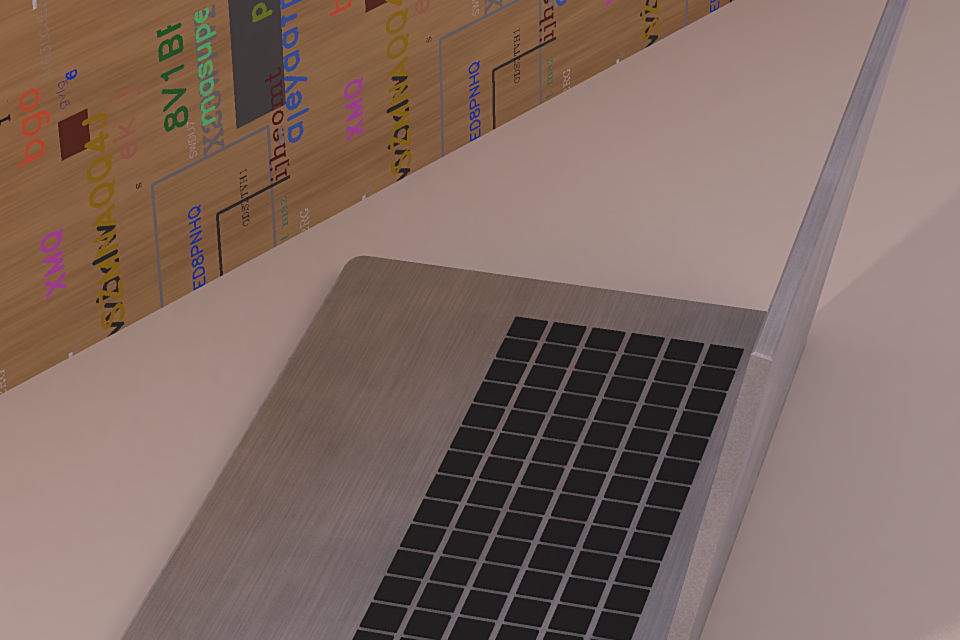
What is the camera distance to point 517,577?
1350 mm

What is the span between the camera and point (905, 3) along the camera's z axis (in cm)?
135.3

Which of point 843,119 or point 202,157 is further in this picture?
point 202,157

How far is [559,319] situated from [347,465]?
0.500ft

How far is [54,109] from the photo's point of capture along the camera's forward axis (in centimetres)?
145.0

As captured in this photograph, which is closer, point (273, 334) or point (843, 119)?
point (843, 119)

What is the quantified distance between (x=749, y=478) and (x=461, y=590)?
0.131 metres

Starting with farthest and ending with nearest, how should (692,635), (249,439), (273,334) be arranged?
(273,334) > (249,439) > (692,635)

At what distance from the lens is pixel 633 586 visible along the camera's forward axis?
134.4cm

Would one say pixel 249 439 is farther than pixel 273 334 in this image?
No

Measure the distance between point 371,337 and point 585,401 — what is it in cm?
11.5

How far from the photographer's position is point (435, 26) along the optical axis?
162.9 cm

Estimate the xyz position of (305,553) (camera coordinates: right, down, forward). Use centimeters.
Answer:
(-7.5, 10.0, 136.7)

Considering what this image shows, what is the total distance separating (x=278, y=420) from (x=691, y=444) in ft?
0.618

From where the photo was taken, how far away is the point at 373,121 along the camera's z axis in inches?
63.81

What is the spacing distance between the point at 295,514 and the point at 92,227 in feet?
0.642

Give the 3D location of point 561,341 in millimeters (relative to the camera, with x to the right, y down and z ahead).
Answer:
(38, 10, 1501)

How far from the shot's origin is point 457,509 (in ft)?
4.566

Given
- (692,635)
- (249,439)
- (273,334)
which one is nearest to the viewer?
(692,635)

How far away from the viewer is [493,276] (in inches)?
61.08

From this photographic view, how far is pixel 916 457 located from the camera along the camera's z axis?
1440mm

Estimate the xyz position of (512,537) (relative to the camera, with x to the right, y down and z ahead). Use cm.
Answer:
(1.4, 9.4, 137.4)

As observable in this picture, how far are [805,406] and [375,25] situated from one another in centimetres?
30.1
